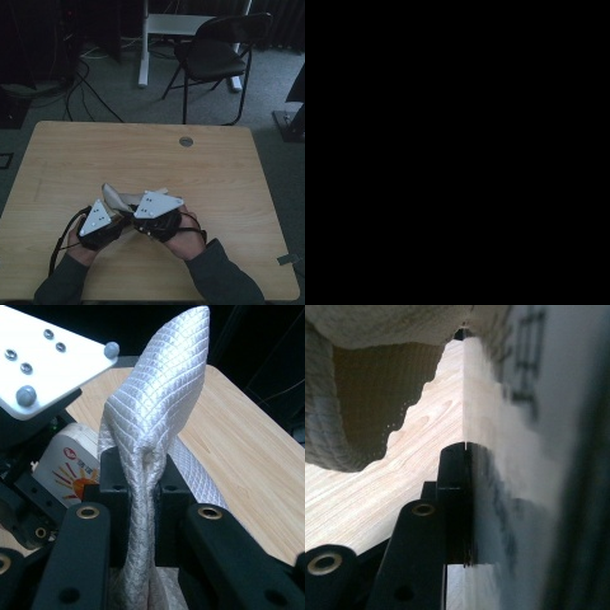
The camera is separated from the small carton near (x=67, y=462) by 12cm.
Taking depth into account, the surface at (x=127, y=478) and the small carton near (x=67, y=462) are 4cm apart.
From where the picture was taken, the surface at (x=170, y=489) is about 8cm away.
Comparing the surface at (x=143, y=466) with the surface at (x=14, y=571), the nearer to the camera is the surface at (x=14, y=571).
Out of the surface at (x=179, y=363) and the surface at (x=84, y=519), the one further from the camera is the surface at (x=179, y=363).
